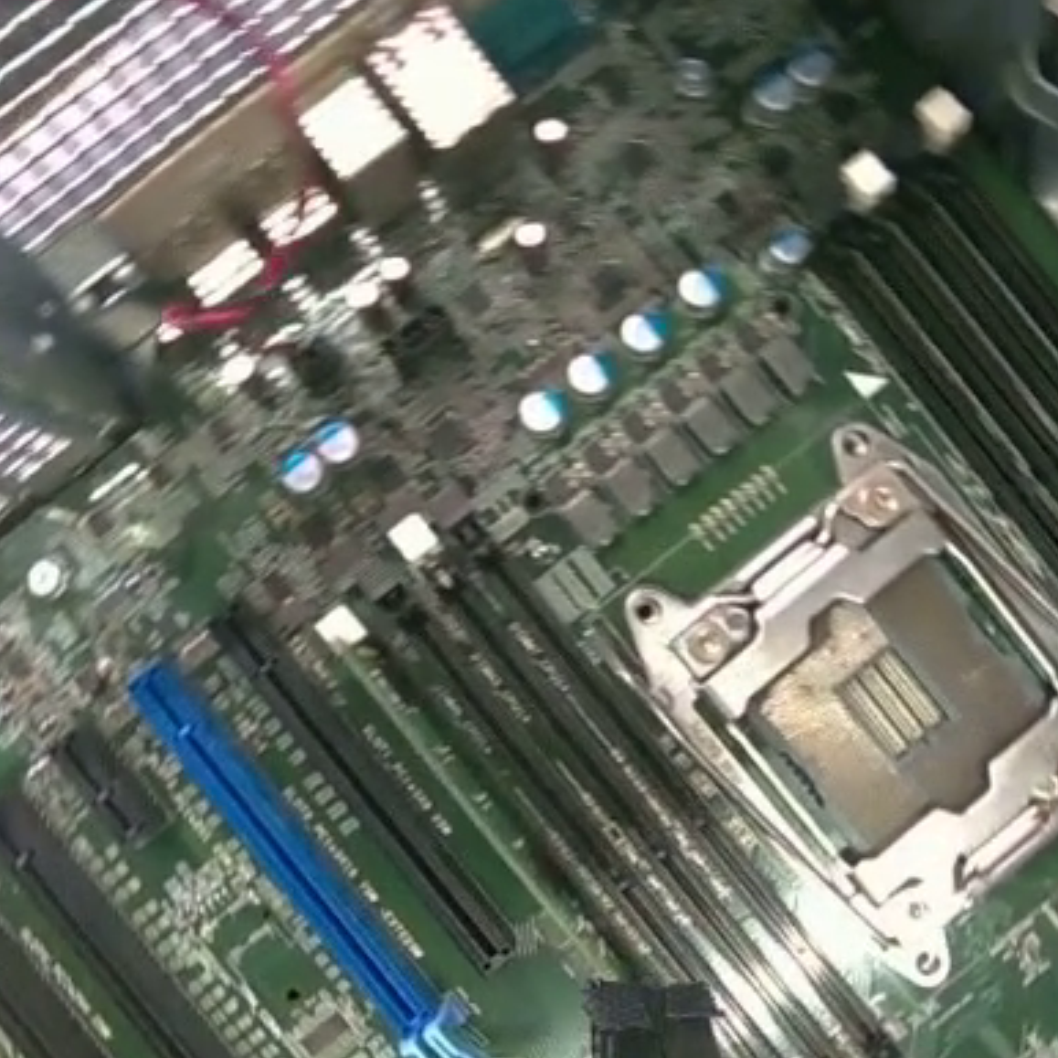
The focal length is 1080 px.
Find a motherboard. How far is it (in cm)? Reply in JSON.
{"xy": [694, 560], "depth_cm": 22.5}
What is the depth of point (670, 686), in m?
0.222
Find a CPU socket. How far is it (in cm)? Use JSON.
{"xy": [914, 711], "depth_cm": 22.4}
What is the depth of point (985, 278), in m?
0.224
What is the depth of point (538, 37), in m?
0.221
